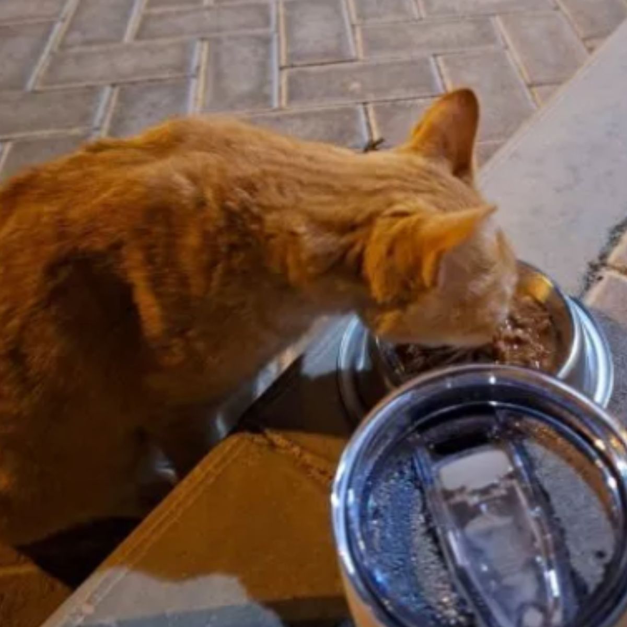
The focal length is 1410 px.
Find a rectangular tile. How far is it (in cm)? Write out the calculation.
Pixel: (361, 81)
Edges: (286, 86), (436, 76)
Size in pixels = √((436 - 286)² + (86 - 76)²) = 150 px
Real size ≈ 17.6 cm
Distance from the camera = focal length · real size / size in pixels = 1410 · 17.6 / 150 = 165.4 cm
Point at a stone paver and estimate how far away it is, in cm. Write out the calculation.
Pixel: (119, 63)
Edges: (44, 72), (192, 56)
Size in pixels = √((192 - 44)² + (72 - 56)²) = 149 px
Real size ≈ 18.4 cm
Distance from the camera = focal length · real size / size in pixels = 1410 · 18.4 / 149 = 174.1 cm
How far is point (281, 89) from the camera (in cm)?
166.8
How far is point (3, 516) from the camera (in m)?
1.143
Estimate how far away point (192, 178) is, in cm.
104.4
